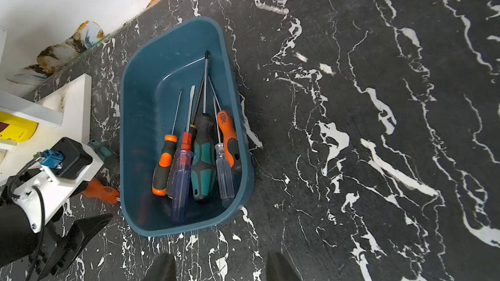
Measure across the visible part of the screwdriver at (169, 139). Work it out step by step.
Actual size ≈ 15.2 cm
Edges: (157, 195), (180, 91)
Apparent size = √((180 − 157)² + (195 − 91)²) = 107 px
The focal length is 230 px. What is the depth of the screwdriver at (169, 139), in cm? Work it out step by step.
Depth = focal length × actual size / apparent size = 230 × 15.2 / 107 = 32.7 cm
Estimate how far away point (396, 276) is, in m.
0.205
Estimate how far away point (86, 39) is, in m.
0.536
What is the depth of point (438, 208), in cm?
20.5
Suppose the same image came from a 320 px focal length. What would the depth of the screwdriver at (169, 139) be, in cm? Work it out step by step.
Depth = focal length × actual size / apparent size = 320 × 15.2 / 107 = 45.5 cm
